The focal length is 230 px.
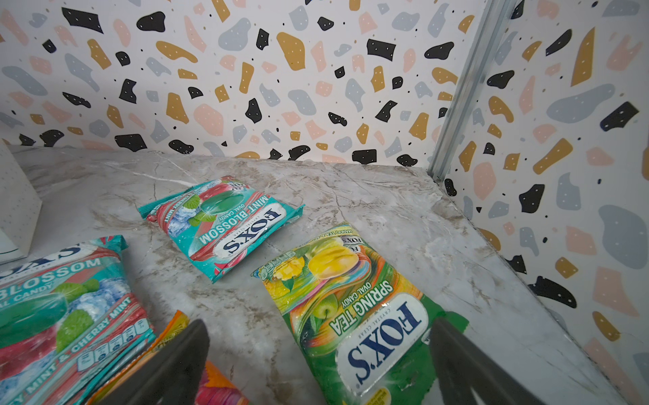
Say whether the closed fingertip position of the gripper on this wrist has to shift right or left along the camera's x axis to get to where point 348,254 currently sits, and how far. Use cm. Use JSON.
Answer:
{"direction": "right", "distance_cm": 3.0}

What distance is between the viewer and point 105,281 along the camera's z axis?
0.633 ft

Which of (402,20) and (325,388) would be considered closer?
(325,388)

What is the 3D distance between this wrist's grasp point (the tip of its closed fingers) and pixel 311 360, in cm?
9.5

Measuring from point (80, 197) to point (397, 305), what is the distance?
17.21 inches

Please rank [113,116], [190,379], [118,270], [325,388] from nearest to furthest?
[190,379], [325,388], [118,270], [113,116]

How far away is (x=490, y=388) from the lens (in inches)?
2.45

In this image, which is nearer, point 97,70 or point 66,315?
point 66,315

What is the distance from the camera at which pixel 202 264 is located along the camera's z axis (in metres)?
0.221

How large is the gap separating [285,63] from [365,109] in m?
0.174

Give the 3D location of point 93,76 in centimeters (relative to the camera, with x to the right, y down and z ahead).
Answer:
(-41.1, -21.3, 41.1)

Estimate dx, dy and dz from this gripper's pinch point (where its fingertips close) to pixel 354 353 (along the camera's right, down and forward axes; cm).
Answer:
(2.8, 6.0, 8.2)

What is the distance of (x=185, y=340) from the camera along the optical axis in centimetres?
8.0

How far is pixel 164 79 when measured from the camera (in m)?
0.419

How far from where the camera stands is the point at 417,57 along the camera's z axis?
0.416 m

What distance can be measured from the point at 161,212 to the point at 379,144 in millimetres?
416

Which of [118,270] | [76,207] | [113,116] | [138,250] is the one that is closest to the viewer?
[118,270]

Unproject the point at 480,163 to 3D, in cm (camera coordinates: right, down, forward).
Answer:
(29.7, -6.5, 41.7)

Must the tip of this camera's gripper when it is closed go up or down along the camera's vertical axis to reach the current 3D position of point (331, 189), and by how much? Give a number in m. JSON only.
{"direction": "up", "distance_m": 0.069}

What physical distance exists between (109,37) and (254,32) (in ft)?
0.801

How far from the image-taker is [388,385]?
0.165 m

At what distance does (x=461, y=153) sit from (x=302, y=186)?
0.339m

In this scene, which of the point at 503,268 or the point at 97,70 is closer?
the point at 503,268

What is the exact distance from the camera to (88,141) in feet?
1.539

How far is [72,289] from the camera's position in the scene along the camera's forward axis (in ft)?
0.594

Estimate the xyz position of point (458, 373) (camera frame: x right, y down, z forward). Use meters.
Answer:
(0.047, 0.054, 0.076)

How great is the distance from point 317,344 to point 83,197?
0.380m
